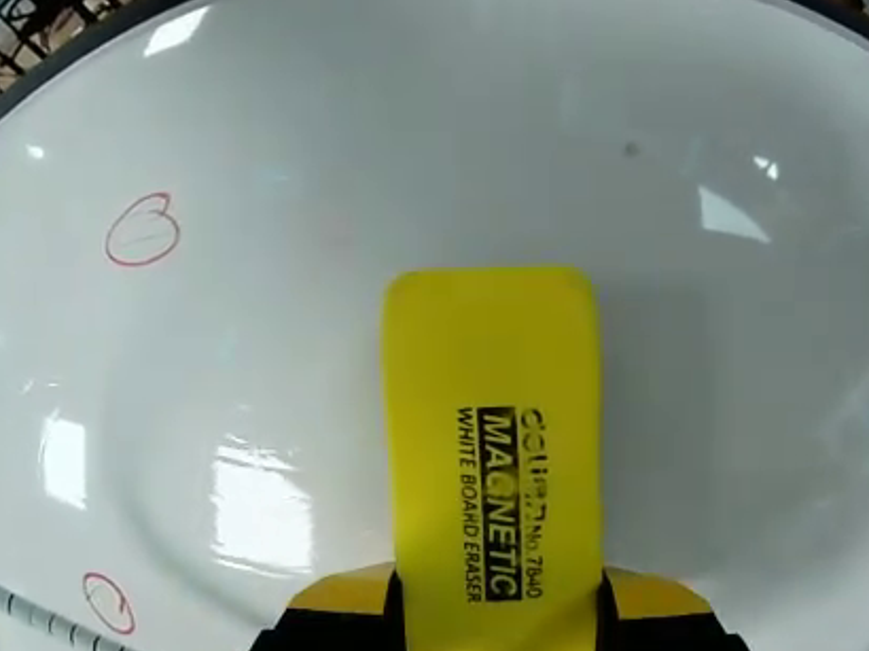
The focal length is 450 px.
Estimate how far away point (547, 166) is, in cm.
12.9
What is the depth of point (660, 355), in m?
0.125
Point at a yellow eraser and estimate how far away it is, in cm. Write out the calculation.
Location: (492, 370)
Edge pixels: (392, 486), (597, 483)
Size in the image = √((597 - 392)² + (486 - 483)²) = 205 px
True size ≈ 4.2 cm
Depth = focal length × true size / size in the image = 450 × 4.2 / 205 = 9.2 cm
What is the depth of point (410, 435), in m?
0.088
